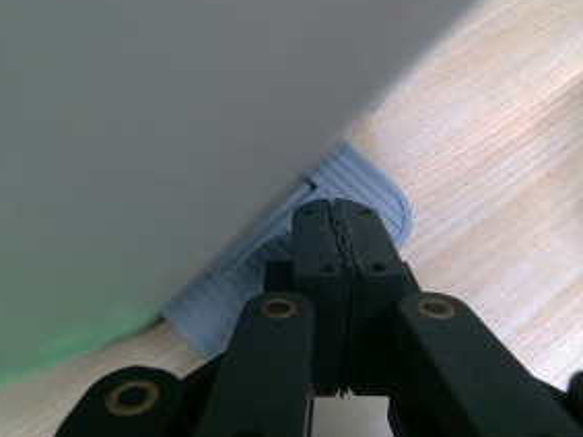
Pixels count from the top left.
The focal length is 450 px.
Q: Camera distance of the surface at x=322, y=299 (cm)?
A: 7.8
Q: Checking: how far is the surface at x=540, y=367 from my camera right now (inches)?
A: 4.4
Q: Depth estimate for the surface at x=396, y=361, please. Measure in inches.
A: 3.0
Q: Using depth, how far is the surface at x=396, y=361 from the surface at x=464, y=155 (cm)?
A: 9.0
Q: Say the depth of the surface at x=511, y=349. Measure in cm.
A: 11.4
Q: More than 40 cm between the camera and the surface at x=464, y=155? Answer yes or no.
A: No.
